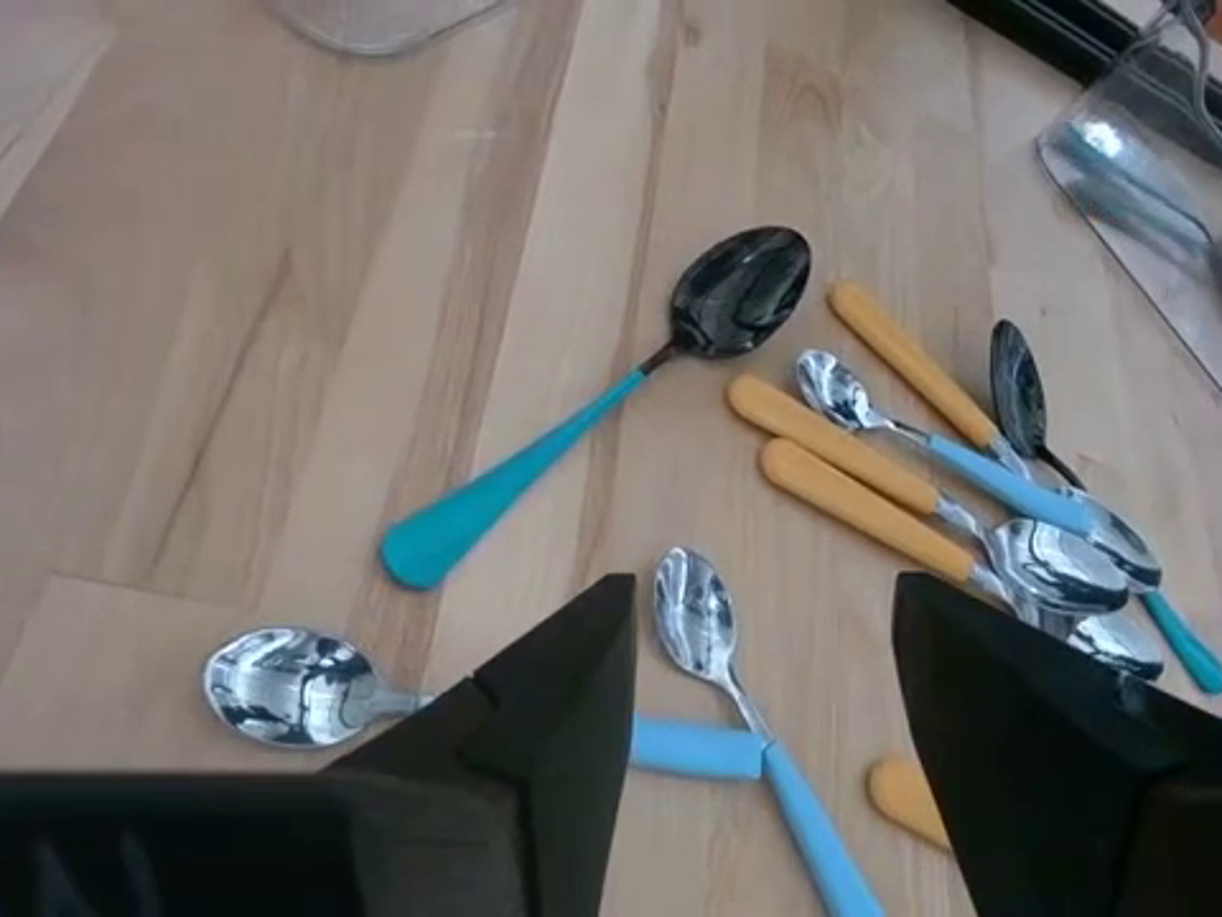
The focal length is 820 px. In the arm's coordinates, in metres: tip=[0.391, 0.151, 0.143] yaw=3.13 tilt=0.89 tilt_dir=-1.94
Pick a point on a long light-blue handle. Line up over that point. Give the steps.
Long light-blue handle: at (1032, 500)
Where the gripper would land: (512, 741)
Gap right in the image ~ 0.217 m
Gap up in the image ~ 0.112 m
Image right, in the arm's axes = (cos(yaw), sin(yaw)) = (cos(3.13), sin(3.13)) = (-1.000, 0.012)
Image up, in the arm's axes = (-sin(yaw), cos(yaw)) = (-0.012, -1.000)
Move = gap right * image right + gap up * image up = 0.217 * (-1.000, 0.012) + 0.112 * (-0.012, -1.000) = (-0.218, -0.109) m
Goal = tip + move = (0.391, 0.151) + (-0.218, -0.109) = (0.173, 0.042) m
Distance to move = sqrt((-0.218)**2 + (-0.109)**2) = 0.244 m
Lined up to begin with (within 0.02 m)? 0.244 >= 0.02, so no
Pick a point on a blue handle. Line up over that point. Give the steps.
Blue handle: at (1202, 666)
Where the gripper would land: (512, 741)
Gap right in the image ~ 0.319 m
Gap up in the image ~ 0.051 m
Image right, in the arm's axes = (cos(yaw), sin(yaw)) = (cos(3.13), sin(3.13)) = (-1.000, 0.012)
Image up, in the arm's axes = (-sin(yaw), cos(yaw)) = (-0.012, -1.000)
Move = gap right * image right + gap up * image up = 0.319 * (-1.000, 0.012) + 0.051 * (-0.012, -1.000) = (-0.320, -0.047) m
Goal = tip + move = (0.391, 0.151) + (-0.320, -0.047) = (0.071, 0.104) m
Distance to move = sqrt((-0.320)**2 + (-0.047)**2) = 0.323 m
Lined up to begin with (within 0.02 m)? 0.323 >= 0.02, so no
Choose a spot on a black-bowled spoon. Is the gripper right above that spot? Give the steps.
Black-bowled spoon: at (739, 289)
Where the gripper would land: (512, 741)
Gap right in the image ~ 0.067 m
Gap up in the image ~ 0.167 m
Image right, in the arm's axes = (cos(yaw), sin(yaw)) = (cos(3.13), sin(3.13)) = (-1.000, 0.012)
Image up, in the arm's axes = (-sin(yaw), cos(yaw)) = (-0.012, -1.000)
Move = gap right * image right + gap up * image up = 0.067 * (-1.000, 0.012) + 0.167 * (-0.012, -1.000) = (-0.069, -0.166) m
Goal = tip + move = (0.391, 0.151) + (-0.069, -0.166) = (0.322, -0.015) m
Distance to move = sqrt((-0.069)**2 + (-0.166)**2) = 0.180 m
Lined up (within 0.02 m)? 0.180 >= 0.02, so no
